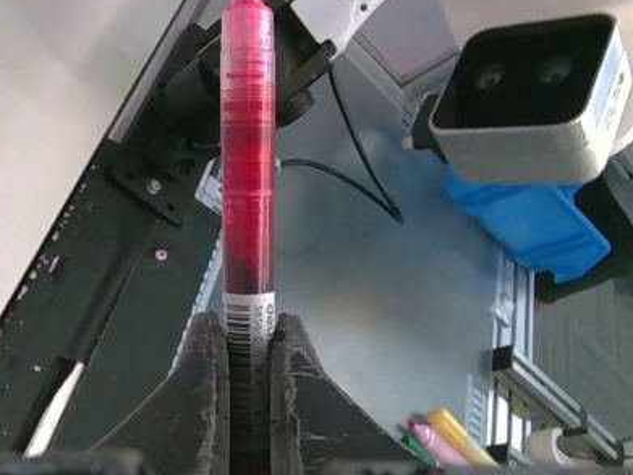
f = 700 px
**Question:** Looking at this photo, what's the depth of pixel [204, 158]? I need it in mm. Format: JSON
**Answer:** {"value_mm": 573}

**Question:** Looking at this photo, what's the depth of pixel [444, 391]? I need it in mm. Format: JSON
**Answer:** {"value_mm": 729}

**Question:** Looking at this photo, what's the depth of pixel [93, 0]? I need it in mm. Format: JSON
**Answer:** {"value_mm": 561}

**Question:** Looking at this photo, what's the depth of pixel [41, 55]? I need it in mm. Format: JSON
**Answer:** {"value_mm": 505}

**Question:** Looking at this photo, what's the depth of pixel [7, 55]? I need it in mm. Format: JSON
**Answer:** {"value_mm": 483}

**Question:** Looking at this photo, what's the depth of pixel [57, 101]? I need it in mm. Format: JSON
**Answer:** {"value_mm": 503}

